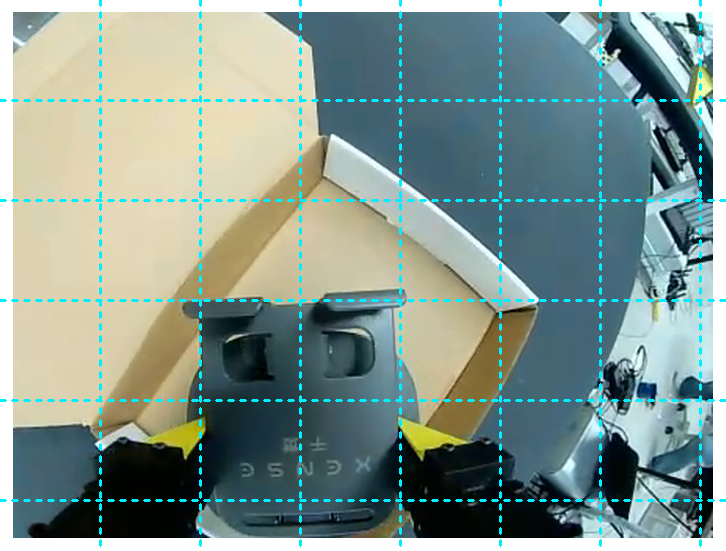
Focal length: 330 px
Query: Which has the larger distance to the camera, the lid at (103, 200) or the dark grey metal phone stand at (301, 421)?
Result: Of the lid at (103, 200) and the dark grey metal phone stand at (301, 421), the camera is farther from the lid.
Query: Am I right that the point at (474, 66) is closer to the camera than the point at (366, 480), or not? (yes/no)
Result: no
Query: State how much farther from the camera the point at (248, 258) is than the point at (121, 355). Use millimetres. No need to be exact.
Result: Relative to the point at (121, 355), the point at (248, 258) is further back by 53 mm.
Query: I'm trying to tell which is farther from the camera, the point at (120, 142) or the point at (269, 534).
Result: Comparing the point at (120, 142) with the point at (269, 534), the object at greater depth is the point at (120, 142).
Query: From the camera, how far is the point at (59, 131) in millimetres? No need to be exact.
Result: Seen from the camera, the point at (59, 131) lies at a depth of 92 mm.
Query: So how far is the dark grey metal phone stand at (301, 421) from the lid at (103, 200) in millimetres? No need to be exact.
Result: Taking depth into account, the dark grey metal phone stand at (301, 421) and the lid at (103, 200) are 120 mm apart.
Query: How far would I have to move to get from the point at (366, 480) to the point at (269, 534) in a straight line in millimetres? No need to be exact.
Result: The Euclidean distance from the point at (366, 480) to the point at (269, 534) measures 35 mm.
